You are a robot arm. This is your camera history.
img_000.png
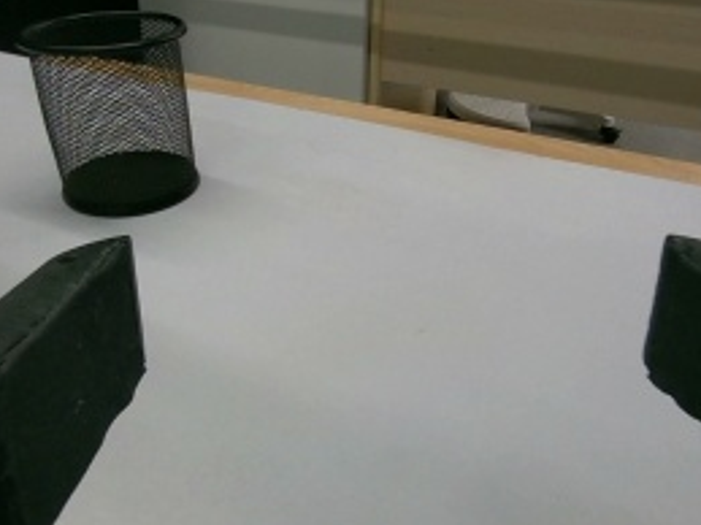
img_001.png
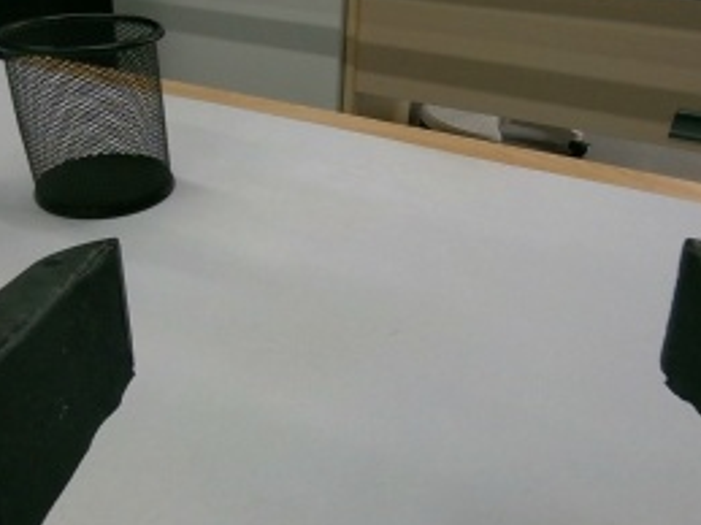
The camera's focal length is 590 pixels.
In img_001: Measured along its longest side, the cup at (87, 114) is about 4.9 inches.
